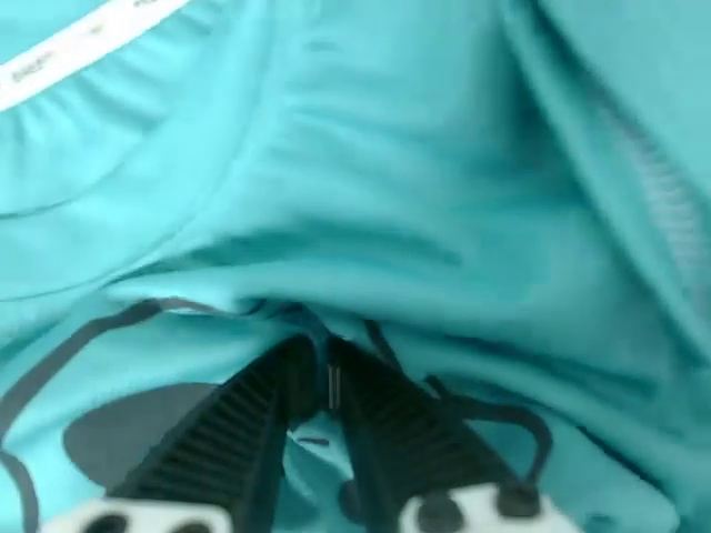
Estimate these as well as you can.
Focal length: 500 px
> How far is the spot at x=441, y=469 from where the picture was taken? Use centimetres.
Roughly 8.5 centimetres
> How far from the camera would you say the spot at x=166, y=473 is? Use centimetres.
Roughly 8.5 centimetres
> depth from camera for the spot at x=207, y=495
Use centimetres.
Roughly 8.2 centimetres
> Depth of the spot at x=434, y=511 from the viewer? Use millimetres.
Roughly 74 millimetres
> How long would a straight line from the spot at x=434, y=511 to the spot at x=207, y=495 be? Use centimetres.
Roughly 3.7 centimetres
